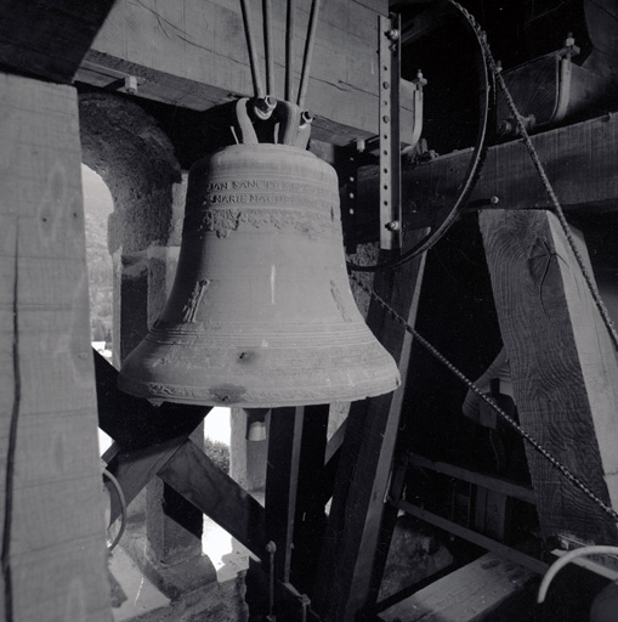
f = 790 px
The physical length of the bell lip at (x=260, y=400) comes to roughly 0.76 metres.
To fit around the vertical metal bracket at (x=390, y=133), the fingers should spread 0.06 metres.
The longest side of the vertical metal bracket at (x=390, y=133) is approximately 0.84 metres.
